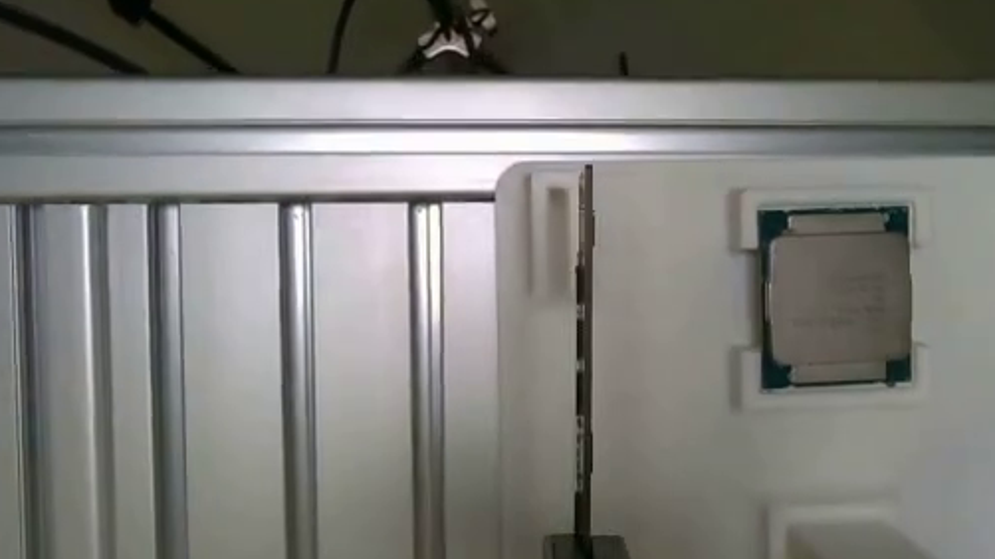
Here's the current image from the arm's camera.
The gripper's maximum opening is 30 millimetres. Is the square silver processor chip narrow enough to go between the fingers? no
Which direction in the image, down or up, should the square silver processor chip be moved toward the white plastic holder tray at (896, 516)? down
